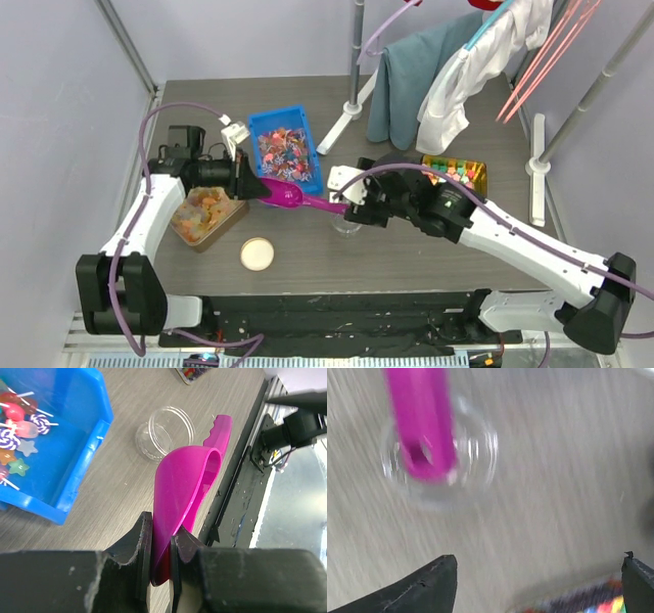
State whether the cup near <474, 454> appears left or right of the gripper.
=> left
How much do the fingers need to go left or right to get in line with the scoop handle near <416, 385>, in millimeters? A rough figure will do. Digits only. Use signs: + is right.
=> -51
Would moving the gripper 410 millimeters in its pointing direction leave it still before the cup near <474, 454>?
=> No
What's the approach-axis offset to the scoop handle near <416, 385> from the fingertips, in millimeters? A rough figure will do. Digits only.
=> 55
